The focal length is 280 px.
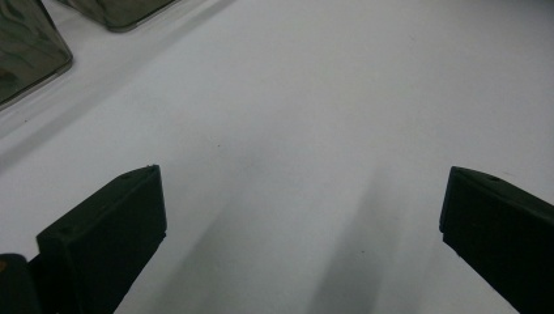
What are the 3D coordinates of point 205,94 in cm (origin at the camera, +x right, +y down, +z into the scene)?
(-4.0, -3.4, 15.8)

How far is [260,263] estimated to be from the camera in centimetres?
11.3

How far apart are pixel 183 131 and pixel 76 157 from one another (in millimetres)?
49

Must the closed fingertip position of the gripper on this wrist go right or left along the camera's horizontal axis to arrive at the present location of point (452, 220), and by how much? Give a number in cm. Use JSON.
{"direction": "right", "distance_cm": 4.2}

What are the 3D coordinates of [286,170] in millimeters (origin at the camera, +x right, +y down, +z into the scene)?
(5, 7, 137)

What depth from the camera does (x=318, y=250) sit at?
0.118 m

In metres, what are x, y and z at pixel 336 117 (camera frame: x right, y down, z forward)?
(0.033, -0.022, 0.159)

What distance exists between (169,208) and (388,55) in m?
0.169

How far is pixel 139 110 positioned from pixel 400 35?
0.185 metres

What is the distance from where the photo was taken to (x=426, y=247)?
4.86 inches

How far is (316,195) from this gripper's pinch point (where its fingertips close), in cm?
2.3

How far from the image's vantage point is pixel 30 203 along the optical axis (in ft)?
0.382

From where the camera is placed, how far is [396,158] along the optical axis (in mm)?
148

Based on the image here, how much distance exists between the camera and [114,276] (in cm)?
6.2

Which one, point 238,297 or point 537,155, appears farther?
point 537,155

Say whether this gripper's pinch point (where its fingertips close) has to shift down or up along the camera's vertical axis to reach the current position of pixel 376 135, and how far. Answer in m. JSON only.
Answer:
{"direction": "up", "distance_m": 0.019}

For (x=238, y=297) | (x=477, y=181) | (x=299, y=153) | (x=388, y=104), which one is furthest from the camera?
(x=388, y=104)

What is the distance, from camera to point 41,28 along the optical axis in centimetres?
13.6

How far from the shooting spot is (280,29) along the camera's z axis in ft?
0.645

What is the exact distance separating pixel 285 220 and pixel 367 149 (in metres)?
0.060

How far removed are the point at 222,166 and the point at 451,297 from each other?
11.1 cm

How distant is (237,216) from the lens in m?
0.123

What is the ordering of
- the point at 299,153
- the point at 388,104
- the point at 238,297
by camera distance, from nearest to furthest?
the point at 238,297
the point at 299,153
the point at 388,104

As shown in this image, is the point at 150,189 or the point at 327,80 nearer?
the point at 150,189

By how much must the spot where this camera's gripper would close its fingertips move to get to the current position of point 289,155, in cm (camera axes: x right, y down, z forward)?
(-0.3, -0.8, 2.9)

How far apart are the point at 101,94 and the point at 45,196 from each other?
5.9 cm

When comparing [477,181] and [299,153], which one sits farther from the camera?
[299,153]
